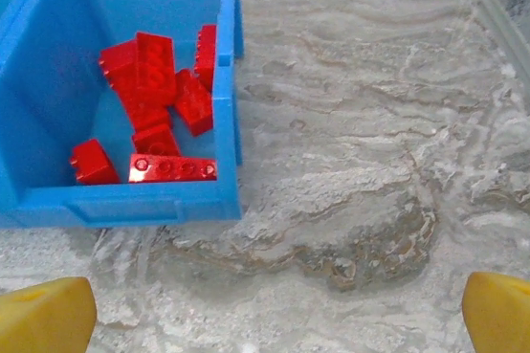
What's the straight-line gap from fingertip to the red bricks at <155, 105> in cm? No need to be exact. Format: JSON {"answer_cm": 26}
